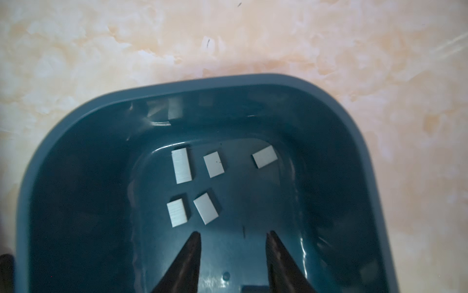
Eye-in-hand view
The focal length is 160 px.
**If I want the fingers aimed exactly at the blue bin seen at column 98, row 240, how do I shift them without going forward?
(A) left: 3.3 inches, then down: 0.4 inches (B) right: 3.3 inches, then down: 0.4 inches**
A

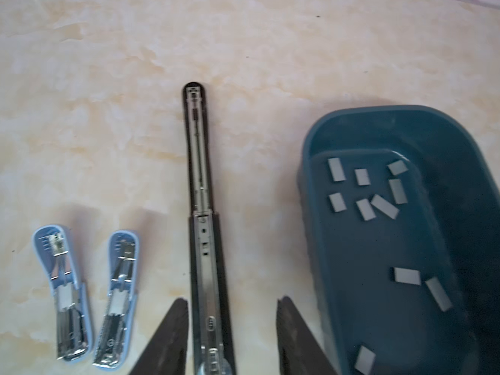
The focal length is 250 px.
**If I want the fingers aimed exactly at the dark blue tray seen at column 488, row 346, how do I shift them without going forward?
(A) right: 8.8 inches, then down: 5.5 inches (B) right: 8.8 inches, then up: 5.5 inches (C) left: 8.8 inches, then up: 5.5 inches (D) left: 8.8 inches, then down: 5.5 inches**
A

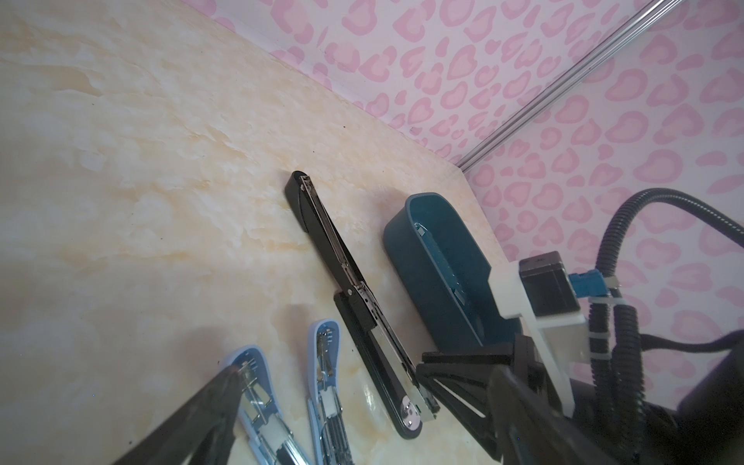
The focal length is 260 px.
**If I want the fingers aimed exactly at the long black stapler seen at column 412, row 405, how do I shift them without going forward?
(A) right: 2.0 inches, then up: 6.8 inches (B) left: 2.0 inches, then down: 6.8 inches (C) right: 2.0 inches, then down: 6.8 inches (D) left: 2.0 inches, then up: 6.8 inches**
C

